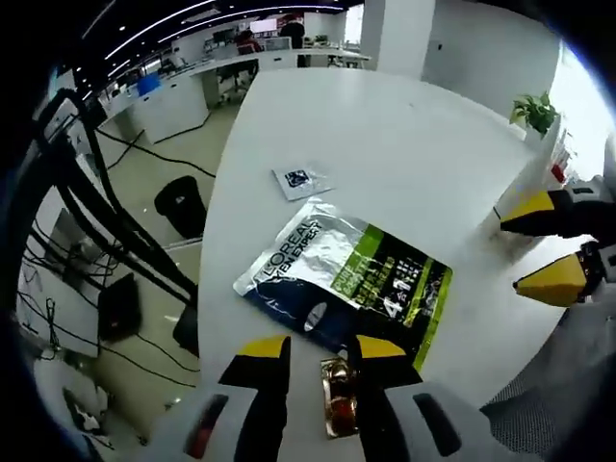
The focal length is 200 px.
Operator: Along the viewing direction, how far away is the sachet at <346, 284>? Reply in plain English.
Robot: The distance between the camera and the sachet at <346, 284> comes out to 6.1 in.
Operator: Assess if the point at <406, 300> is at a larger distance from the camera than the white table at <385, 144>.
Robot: nope
